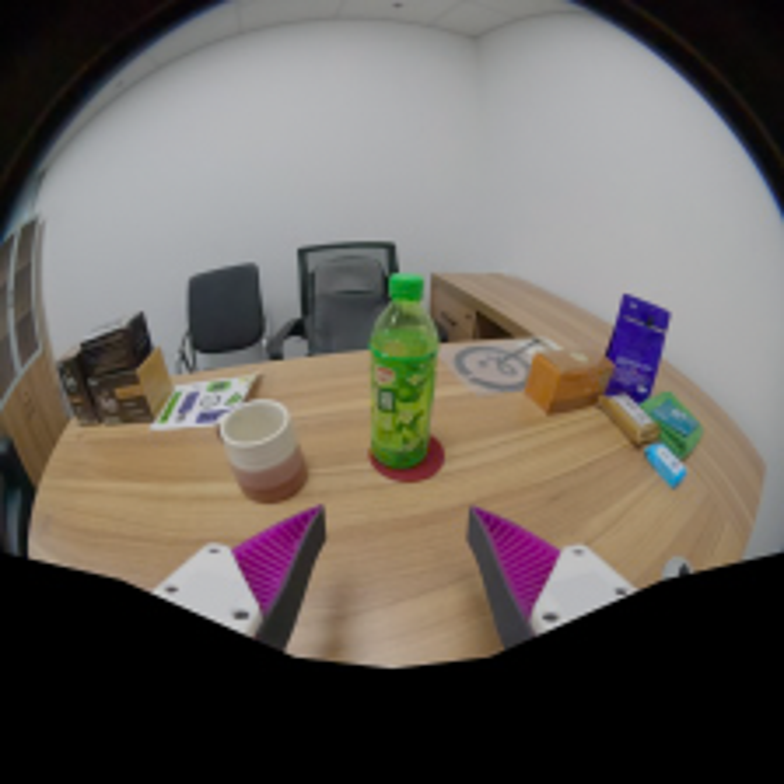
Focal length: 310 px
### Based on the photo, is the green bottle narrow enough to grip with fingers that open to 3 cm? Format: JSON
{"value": false}

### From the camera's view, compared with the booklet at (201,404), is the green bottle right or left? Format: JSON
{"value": "right"}

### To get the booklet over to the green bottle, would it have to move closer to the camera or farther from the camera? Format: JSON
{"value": "closer"}

